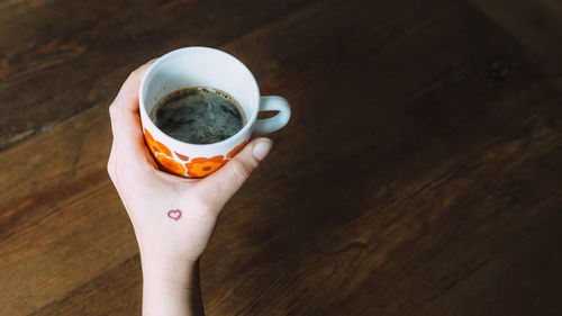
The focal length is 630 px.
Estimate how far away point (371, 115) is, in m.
0.601
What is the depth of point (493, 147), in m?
0.601
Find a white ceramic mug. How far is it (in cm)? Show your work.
Position in the image: (211, 78)
Opposite edges: (141, 116), (284, 99)
Span in pixels = sqrt((284 - 141)**2 + (116 - 99)**2) = 144 px
True span ~ 10.2 cm
Depth = focal length * true span / span in pixels = 630 * 10.2 / 144 = 44.6 cm
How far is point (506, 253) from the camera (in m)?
0.554
